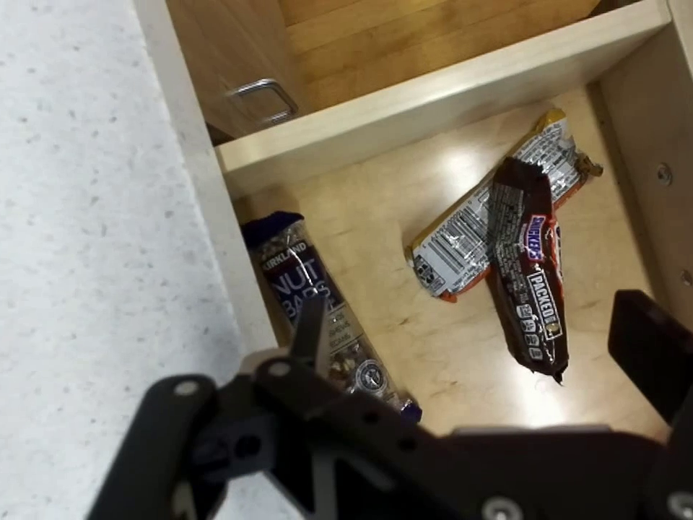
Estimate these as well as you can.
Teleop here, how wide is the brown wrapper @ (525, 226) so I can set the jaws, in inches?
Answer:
About 1.4 inches
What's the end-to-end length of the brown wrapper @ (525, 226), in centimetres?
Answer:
About 11.6 centimetres
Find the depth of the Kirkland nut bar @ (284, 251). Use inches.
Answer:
About 12.4 inches
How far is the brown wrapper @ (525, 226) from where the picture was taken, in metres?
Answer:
About 0.275 metres
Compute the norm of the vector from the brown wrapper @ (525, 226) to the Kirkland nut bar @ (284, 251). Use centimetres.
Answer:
About 13.9 centimetres
